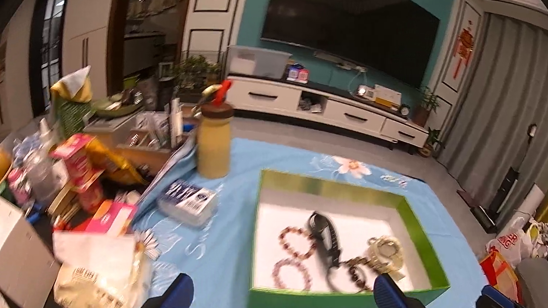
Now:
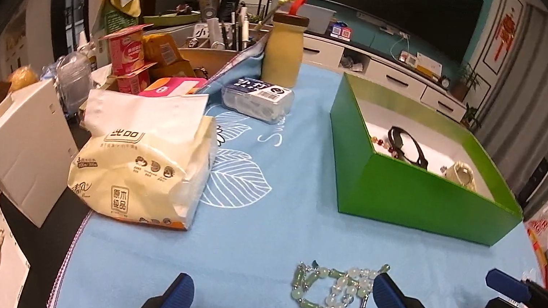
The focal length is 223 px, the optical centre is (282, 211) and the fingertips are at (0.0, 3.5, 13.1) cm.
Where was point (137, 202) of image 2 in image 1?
out of view
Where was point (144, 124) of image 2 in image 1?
[96, 260]
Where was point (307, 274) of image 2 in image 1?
out of view
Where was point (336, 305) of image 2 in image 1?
out of view
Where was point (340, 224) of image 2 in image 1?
out of view
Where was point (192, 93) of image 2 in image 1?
[125, 230]
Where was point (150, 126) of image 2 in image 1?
[100, 261]
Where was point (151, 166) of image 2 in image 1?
[107, 297]
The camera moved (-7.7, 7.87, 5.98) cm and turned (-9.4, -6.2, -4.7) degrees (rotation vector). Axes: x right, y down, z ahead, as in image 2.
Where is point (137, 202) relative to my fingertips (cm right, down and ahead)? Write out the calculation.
In image 1: out of view, so can't triangulate
Depth by eye: about 14.2 cm
Right of the camera: about -11.0 cm
Down from the camera: about -0.7 cm
Offset = (right, down, depth) - fingertips = (-11.0, -0.7, 14.2) - (0.0, 3.5, 13.1) = (-11.0, -4.2, 1.1) cm
Between the fingers? no
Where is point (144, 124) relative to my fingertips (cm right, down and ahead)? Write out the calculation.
In image 1: (96, 260)
Lens distortion: too large to triangulate
Depth by eye: about 14.0 cm
Right of the camera: about -10.8 cm
Down from the camera: about -6.8 cm
Offset = (right, down, depth) - fingertips = (-10.8, -6.8, 14.0) - (0.0, 3.5, 13.1) = (-10.8, -10.3, 0.9) cm
Between the fingers? no
